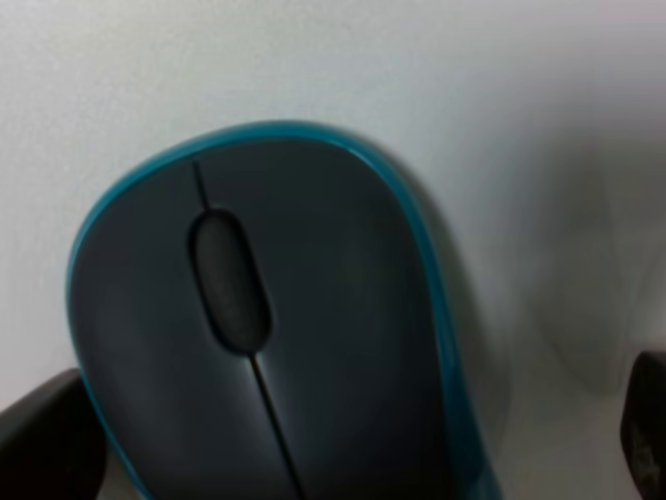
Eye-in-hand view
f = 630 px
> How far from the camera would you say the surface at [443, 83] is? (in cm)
About 10.3 centimetres
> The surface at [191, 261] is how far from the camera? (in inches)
About 3.5 inches
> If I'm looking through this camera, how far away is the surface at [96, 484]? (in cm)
About 10.6 centimetres
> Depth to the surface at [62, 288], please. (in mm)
About 110 millimetres
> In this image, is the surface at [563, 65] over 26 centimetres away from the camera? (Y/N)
N
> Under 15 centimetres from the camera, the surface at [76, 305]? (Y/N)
Y
